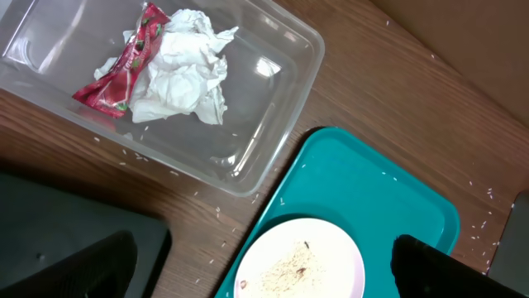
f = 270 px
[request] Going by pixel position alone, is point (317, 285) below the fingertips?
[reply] yes
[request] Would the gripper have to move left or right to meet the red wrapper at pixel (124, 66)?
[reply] left
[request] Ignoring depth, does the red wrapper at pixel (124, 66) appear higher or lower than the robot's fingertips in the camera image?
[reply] higher
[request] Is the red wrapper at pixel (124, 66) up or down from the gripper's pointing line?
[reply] up
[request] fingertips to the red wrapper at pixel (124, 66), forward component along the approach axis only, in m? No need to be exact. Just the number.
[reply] 0.21
